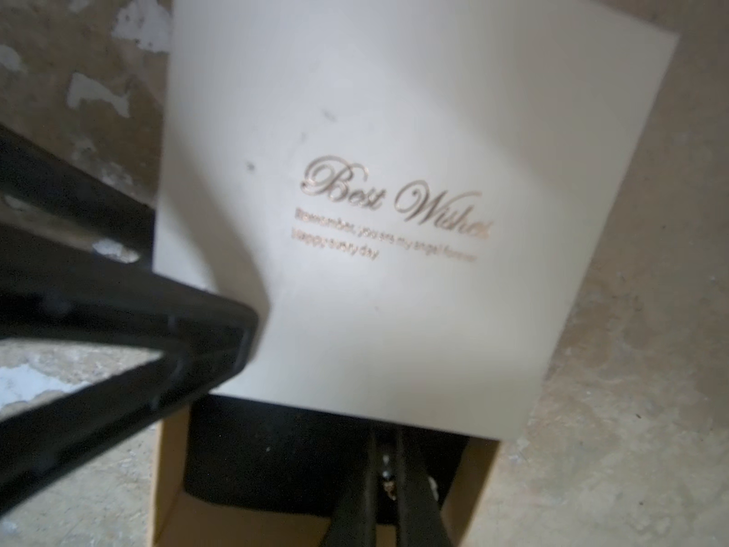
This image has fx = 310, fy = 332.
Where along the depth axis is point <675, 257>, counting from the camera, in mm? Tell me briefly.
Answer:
Point <675, 257> lies at roughly 107 mm from the camera.
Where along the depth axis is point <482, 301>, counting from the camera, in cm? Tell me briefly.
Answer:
Along the camera's viewing axis, point <482, 301> is 6.9 cm out.
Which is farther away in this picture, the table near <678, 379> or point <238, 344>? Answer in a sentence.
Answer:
Of the two, the table near <678, 379> and point <238, 344>, the farther is the table near <678, 379>.
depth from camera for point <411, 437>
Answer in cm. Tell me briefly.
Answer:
The distance from the camera to point <411, 437> is 8.7 cm.
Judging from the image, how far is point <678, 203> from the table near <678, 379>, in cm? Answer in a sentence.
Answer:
A string stretched from point <678, 203> to the table near <678, 379> would measure 6.9 cm.
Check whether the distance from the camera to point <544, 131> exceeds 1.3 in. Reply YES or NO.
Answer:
YES
